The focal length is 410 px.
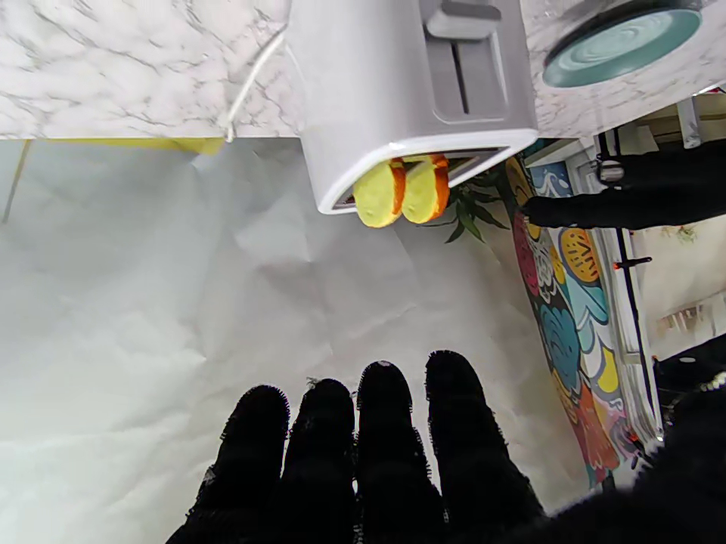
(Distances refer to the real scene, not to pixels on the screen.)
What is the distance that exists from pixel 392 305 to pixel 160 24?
74.3cm

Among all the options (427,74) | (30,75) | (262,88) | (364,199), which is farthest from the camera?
(262,88)

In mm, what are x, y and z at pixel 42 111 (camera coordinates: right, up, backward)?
(-340, 171, -464)

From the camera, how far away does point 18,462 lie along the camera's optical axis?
2.136 ft

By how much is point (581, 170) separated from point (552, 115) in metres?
0.68

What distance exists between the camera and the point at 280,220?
3.233 ft

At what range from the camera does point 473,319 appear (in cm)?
104.8

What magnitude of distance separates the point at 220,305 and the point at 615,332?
1.15 meters

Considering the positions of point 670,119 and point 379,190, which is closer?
point 379,190

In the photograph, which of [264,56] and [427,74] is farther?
[264,56]

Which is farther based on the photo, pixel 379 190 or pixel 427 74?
pixel 379 190

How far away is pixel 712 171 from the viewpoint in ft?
0.90

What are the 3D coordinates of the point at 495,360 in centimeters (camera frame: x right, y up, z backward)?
(34.5, -22.8, -104.4)

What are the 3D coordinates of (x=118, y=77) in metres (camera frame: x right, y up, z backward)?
(-0.240, 0.193, -0.427)

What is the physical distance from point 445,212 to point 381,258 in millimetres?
243

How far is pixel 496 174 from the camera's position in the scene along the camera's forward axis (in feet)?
4.13

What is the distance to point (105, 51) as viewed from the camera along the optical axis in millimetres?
383

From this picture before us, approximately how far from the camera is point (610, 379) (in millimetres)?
1222

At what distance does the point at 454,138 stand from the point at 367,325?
748 millimetres

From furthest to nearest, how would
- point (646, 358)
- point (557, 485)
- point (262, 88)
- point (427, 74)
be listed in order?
1. point (646, 358)
2. point (557, 485)
3. point (262, 88)
4. point (427, 74)

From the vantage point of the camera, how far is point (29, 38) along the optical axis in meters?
0.35

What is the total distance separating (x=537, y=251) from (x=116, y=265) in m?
1.09

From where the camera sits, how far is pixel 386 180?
32.4 cm
